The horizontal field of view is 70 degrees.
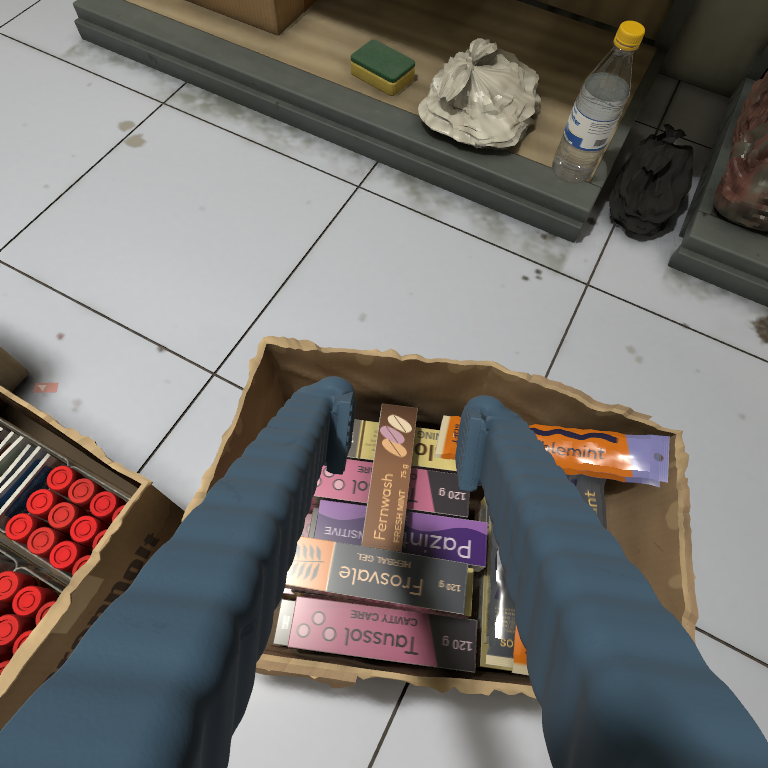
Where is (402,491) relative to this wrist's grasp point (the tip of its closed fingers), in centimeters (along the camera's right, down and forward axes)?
(0.6, 7.9, 23.0)

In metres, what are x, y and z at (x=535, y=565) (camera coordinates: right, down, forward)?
(0.038, 0.046, 0.137)

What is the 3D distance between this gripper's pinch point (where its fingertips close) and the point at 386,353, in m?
0.24

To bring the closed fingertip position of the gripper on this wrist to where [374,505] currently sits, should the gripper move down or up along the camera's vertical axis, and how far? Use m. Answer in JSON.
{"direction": "down", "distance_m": 0.091}

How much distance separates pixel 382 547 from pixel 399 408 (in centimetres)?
14.3

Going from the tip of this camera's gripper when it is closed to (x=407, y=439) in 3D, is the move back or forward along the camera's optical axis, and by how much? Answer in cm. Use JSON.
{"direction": "forward", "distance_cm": 25.4}

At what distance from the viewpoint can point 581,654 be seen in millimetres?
97

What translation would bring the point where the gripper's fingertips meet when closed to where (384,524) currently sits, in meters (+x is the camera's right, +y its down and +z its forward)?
(-0.012, 0.107, 0.215)

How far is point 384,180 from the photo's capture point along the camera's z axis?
911 mm

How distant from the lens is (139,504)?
1.510 feet

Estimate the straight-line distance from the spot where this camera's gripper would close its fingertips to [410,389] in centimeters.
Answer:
29.1

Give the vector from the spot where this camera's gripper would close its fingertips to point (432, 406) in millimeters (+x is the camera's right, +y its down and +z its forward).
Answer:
(43, -1, 316)

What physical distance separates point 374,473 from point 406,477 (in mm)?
32

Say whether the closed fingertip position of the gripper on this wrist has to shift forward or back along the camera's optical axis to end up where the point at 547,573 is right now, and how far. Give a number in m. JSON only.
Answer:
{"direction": "back", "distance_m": 0.177}

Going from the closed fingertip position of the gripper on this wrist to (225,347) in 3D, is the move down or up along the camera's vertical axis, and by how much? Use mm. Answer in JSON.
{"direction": "up", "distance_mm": 77}

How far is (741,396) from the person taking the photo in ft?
2.48

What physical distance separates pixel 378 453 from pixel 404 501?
5.5 cm

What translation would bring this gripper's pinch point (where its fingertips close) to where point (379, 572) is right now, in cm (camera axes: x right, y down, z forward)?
(-1.6, 14.4, 19.1)

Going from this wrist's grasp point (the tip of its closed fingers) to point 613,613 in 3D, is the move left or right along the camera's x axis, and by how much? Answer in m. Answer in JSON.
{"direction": "right", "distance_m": 0.032}

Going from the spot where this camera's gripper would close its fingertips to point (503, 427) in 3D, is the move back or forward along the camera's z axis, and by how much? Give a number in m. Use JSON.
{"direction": "back", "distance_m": 0.040}
